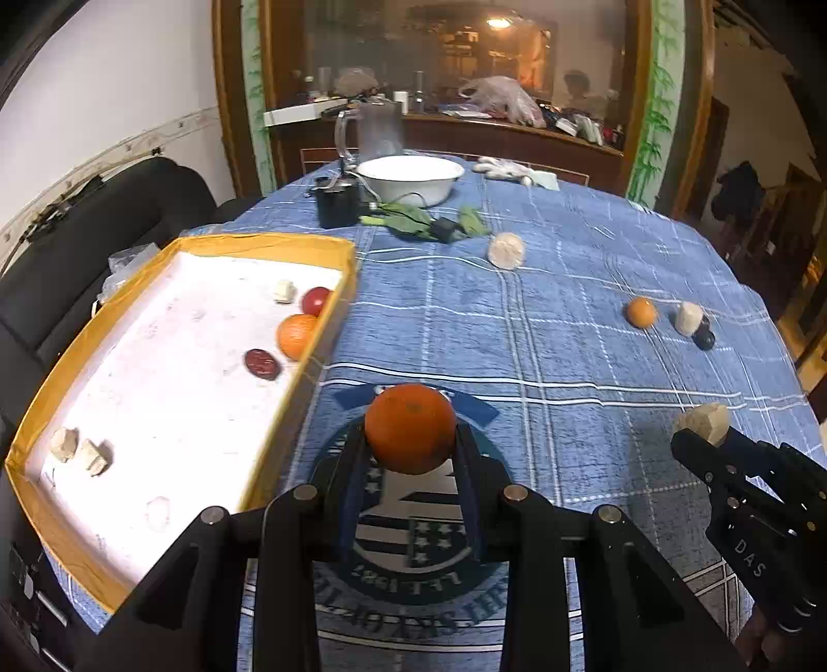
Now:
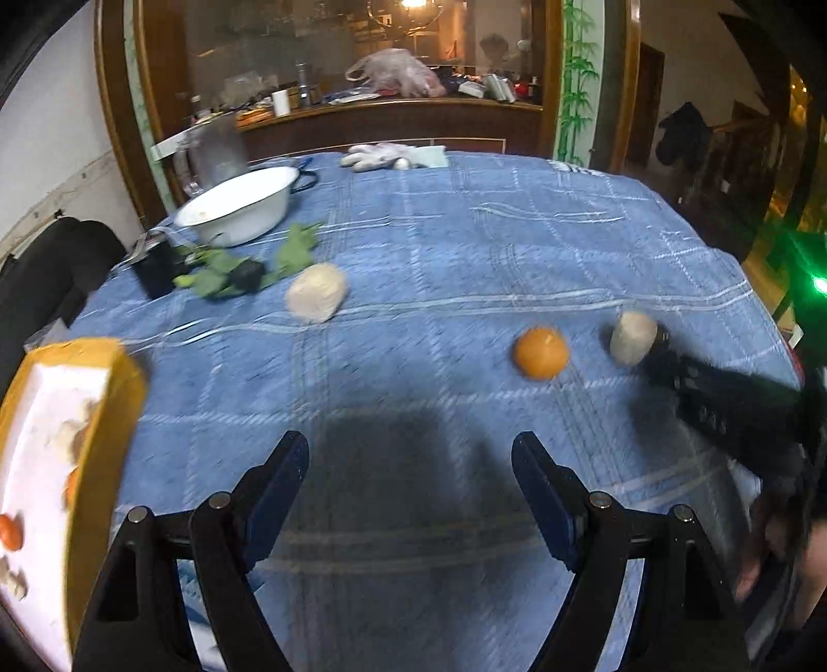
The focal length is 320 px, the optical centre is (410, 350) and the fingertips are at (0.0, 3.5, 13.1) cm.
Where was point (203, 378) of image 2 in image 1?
[421, 285]
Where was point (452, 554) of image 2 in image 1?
[611, 401]
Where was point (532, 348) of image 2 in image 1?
[638, 306]
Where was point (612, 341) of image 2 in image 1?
[676, 320]
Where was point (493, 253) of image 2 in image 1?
[603, 257]
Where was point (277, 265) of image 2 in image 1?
[465, 227]
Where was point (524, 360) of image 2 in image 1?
[633, 314]
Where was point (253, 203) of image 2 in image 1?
[440, 179]
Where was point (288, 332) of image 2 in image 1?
[489, 269]
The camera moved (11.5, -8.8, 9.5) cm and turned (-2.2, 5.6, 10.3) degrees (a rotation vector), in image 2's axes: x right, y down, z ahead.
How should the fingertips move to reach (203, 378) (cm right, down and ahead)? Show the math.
In image 1: (421, 285)
Lens distortion: too large to triangulate
Depth: about 18.9 cm
Right of the camera: about -14.5 cm
Down from the camera: about 2.0 cm
From the fingertips = (right, down, depth) - fingertips = (-14.5, 2.0, 18.9) - (0.0, 3.5, 13.1) = (-14.5, -1.5, 5.8) cm
Is that point where the fingertips would close? no
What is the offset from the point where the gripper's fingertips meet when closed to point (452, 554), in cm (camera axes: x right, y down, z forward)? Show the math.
In image 1: (611, 401)
Lens distortion: too large to triangulate
Depth: about 12.3 cm
Right of the camera: about 1.9 cm
Down from the camera: about 9.3 cm
From the fingertips = (right, down, depth) - fingertips = (1.9, 9.3, 12.3) - (0.0, 3.5, 13.1) = (1.9, 5.8, -0.8) cm
Is that point where the fingertips would close? no
